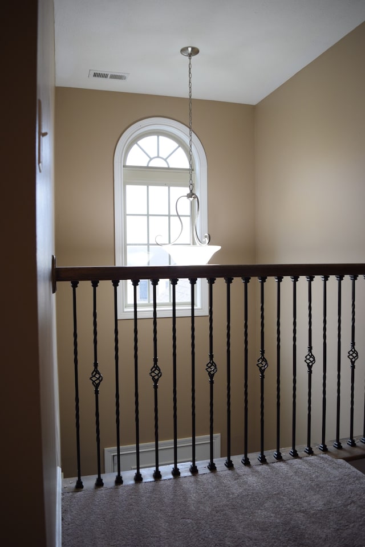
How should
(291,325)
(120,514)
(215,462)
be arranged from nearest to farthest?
(120,514) → (215,462) → (291,325)

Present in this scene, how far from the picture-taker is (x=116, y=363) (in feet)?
5.81

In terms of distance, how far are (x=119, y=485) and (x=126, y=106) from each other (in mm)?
3590

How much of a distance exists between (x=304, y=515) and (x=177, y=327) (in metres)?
2.95

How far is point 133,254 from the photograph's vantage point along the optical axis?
4391 mm

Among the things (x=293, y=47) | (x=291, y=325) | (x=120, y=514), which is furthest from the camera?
(x=291, y=325)

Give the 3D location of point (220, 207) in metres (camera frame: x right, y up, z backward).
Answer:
(0.41, 0.71, -4.49)

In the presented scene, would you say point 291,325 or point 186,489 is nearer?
point 186,489

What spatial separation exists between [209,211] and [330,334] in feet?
6.04

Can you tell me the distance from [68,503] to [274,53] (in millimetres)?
3426

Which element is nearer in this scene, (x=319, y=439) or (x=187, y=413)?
(x=319, y=439)

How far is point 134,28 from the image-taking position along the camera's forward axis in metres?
3.00

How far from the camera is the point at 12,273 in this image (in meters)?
0.79

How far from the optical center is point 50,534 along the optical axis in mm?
970

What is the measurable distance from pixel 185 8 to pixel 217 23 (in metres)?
0.29

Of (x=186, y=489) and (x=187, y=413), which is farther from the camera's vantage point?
(x=187, y=413)

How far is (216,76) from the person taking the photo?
149 inches

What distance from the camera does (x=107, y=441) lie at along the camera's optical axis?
4.14 meters

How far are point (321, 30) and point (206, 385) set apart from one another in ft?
11.0

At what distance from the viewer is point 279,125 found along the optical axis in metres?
4.04

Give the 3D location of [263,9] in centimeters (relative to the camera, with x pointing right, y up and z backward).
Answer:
(54, 176, -277)

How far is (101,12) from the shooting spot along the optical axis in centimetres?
278

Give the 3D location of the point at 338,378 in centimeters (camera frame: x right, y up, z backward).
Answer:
(80, -54, -212)
